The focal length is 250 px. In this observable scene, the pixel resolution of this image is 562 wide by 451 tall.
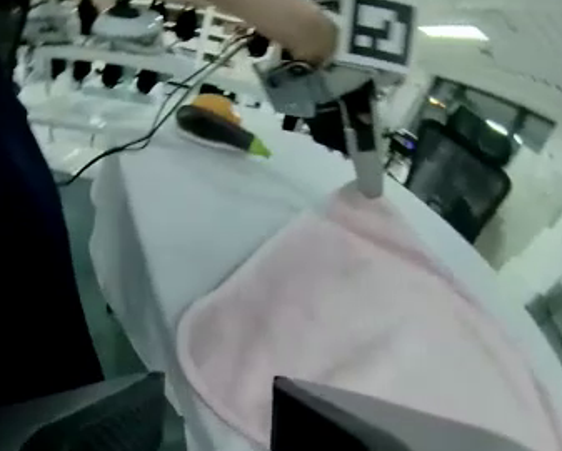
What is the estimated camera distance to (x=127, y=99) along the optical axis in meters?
1.454

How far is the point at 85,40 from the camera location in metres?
0.886

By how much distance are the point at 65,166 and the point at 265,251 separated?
1859 mm

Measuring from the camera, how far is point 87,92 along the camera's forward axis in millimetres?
1404

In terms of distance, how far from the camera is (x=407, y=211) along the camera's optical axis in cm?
50.7

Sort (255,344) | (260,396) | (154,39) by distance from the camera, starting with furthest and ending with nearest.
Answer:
(154,39), (255,344), (260,396)

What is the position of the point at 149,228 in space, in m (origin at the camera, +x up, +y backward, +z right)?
(0.000, -0.175, -0.100)

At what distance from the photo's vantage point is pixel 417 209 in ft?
1.820

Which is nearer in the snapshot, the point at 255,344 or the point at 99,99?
the point at 255,344

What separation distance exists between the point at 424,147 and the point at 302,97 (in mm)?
1063

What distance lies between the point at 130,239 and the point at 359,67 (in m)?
0.235

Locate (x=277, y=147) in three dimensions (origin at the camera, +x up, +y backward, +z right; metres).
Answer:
(0.140, -0.458, -0.003)

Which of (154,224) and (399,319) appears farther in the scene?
(399,319)

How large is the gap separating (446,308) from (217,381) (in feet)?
0.917

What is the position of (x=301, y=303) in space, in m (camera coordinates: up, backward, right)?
(-0.056, -0.181, 0.016)

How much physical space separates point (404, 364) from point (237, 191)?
0.226 metres

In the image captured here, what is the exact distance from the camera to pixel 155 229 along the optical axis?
6.99 inches

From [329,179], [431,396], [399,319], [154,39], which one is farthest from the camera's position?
[154,39]

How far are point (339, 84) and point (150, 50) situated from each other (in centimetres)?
132.1

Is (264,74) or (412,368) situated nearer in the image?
(412,368)

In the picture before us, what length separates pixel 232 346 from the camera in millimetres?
130

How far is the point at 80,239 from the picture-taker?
894 millimetres

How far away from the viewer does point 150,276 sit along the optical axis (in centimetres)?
14.5
